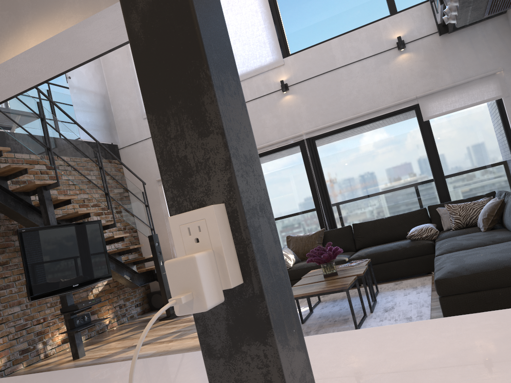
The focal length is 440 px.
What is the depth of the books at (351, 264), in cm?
452.1
